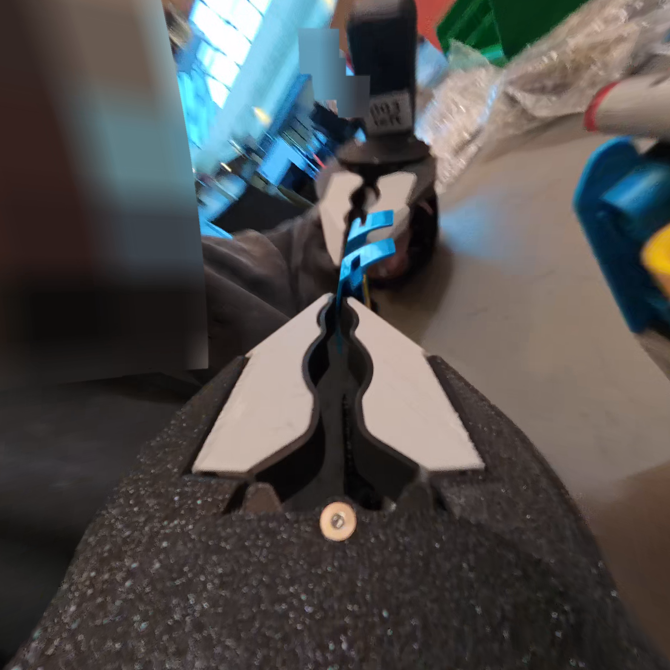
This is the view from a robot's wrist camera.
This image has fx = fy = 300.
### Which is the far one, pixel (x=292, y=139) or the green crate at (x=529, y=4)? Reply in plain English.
I think pixel (x=292, y=139).

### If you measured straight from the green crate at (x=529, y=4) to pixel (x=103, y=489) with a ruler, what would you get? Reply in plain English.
52.8 cm

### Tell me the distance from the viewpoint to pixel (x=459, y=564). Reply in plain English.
Roughly 4.7 cm from the viewpoint.

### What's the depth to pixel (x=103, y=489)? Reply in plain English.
I'd say 20.9 cm.

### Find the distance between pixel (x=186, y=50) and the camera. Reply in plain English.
346.9 cm from the camera.

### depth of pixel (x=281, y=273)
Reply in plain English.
Looks like 40.8 cm.

